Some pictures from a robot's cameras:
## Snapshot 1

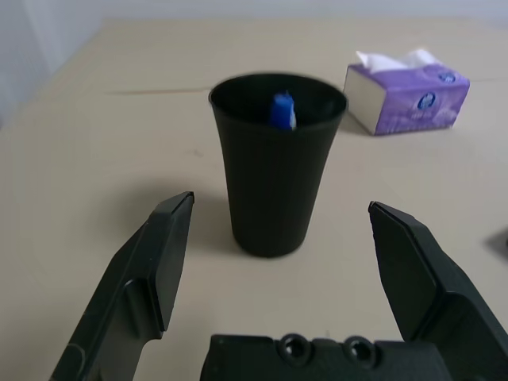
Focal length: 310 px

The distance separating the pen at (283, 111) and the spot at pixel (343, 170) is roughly 16.0 centimeters.
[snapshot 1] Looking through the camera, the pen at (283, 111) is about 21.0 centimeters away.
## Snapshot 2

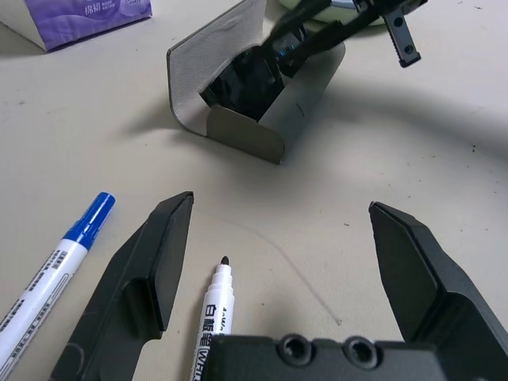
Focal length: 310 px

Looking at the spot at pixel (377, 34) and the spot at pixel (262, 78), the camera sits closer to the spot at pixel (262, 78).
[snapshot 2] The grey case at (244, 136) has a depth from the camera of 21.1 centimeters.
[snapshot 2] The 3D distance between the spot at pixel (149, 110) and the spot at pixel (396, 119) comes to 20.1 centimeters.
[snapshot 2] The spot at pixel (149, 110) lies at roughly 24.4 centimeters from the camera.
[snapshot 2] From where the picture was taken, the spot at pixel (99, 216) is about 17.0 centimeters away.
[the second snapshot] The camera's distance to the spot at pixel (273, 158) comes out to 21.5 centimeters.
